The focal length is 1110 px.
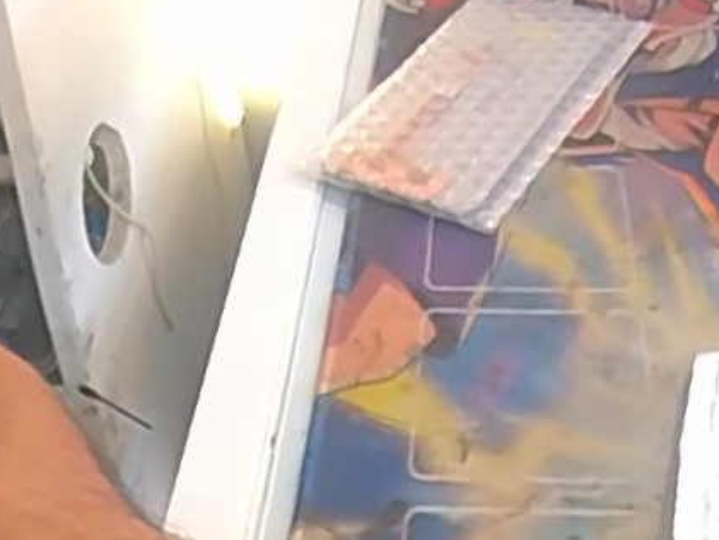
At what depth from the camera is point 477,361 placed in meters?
0.375

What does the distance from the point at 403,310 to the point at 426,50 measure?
0.524 ft

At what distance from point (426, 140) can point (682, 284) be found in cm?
12.2

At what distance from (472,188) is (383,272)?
0.053 metres

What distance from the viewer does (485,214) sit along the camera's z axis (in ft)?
1.384

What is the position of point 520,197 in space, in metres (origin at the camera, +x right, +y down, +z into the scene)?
(0.063, -0.029, 0.429)

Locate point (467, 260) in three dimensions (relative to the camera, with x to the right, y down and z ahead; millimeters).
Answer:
(40, -4, 411)

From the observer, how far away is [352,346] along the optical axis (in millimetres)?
384

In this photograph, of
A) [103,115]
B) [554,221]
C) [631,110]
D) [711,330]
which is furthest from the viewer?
[103,115]

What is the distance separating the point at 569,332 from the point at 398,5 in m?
0.243

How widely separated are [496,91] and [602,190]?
72 millimetres

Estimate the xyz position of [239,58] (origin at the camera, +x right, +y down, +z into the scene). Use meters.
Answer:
(-0.119, -0.213, 1.118)

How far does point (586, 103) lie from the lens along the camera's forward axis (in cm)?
47.3

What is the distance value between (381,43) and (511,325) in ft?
0.651

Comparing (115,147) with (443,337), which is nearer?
(443,337)

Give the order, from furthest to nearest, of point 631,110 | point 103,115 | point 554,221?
1. point 103,115
2. point 631,110
3. point 554,221

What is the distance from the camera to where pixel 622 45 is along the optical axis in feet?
1.650

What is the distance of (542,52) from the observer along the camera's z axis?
50.0 cm

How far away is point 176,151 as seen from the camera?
104.2 cm

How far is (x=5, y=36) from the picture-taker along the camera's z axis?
0.653 metres

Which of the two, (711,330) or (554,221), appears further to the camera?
(554,221)

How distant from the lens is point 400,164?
0.446 m
